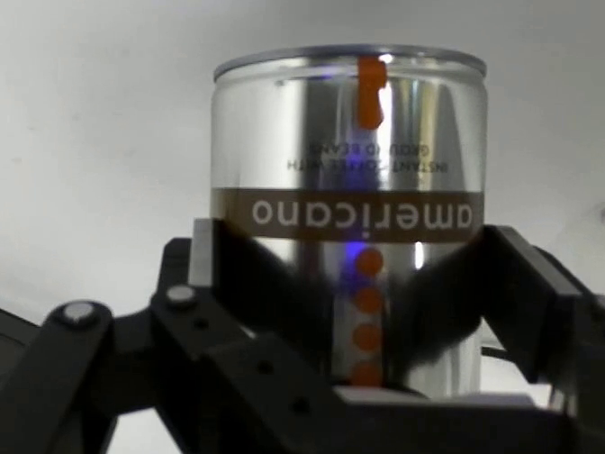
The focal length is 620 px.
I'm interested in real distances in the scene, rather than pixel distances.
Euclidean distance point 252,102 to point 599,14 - 120 millimeters
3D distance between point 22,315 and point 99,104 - 365 millimeters
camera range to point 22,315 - 536 millimeters
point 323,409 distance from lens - 88 millimeters
